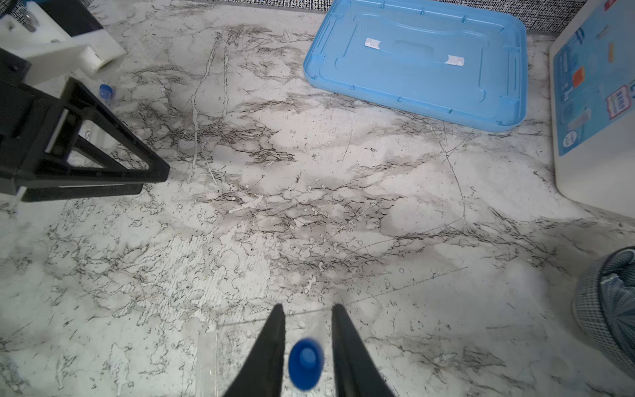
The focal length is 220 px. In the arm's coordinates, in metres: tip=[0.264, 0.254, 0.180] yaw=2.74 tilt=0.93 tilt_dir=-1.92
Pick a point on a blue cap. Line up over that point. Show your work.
Blue cap: at (305, 356)
Going straight down, the gripper lands at: (316, 311)
Error right in the picture ≈ 0.000 m
Error up in the picture ≈ -0.014 m
Picture right, in the arm's axes = (cos(yaw), sin(yaw)) = (cos(2.74), sin(2.74)) = (-0.920, 0.391)
Picture up, in the arm's axes = (-sin(yaw), cos(yaw)) = (-0.391, -0.920)
Move = error right × picture right + error up × picture up = 0.000 × (-0.920, 0.391) + (-0.014) × (-0.391, -0.920) = (0.005, 0.013) m
Goal = tip + move = (0.264, 0.254) + (0.005, 0.013) = (0.269, 0.267) m
Distance to move = √(0.005² + 0.013²) = 0.014 m
Lined up to begin with (within 0.02 m)? 0.014 < 0.02, so yes
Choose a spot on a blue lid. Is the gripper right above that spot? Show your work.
Blue lid: at (424, 57)
Going straight down, the gripper lands at: (316, 311)
Error right in the picture ≈ 0.192 m
Error up in the picture ≈ 0.356 m
Picture right, in the arm's axes = (cos(yaw), sin(yaw)) = (cos(2.74), sin(2.74)) = (-0.920, 0.391)
Picture up, in the arm's axes = (-sin(yaw), cos(yaw)) = (-0.391, -0.920)
Move = error right × picture right + error up × picture up = 0.192 × (-0.920, 0.391) + 0.356 × (-0.391, -0.920) = (-0.316, -0.252) m
Goal = tip + move = (0.264, 0.254) + (-0.316, -0.252) = (-0.052, 0.002) m
Distance to move = √((-0.316)² + (-0.252)²) = 0.404 m
Lined up (within 0.02 m)? 0.404 ≥ 0.02, so no
